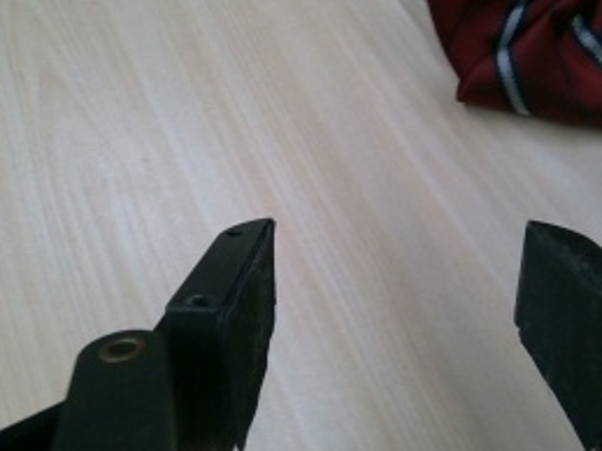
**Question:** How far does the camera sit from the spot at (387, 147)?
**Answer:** 7.5 in

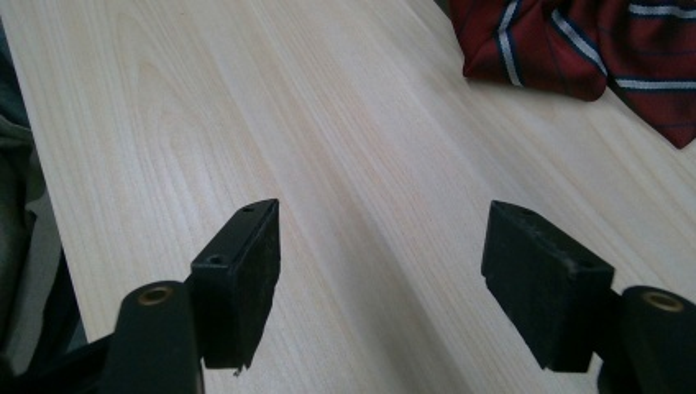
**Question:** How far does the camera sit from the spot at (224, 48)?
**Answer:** 7.9 in

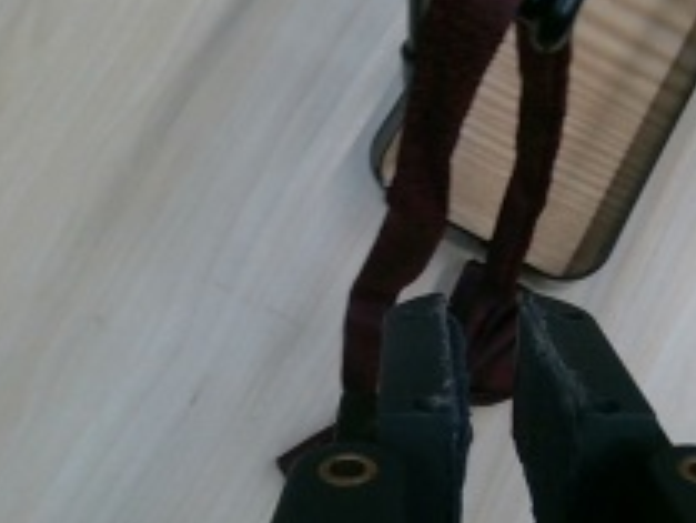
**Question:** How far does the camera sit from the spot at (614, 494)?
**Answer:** 2.9 in

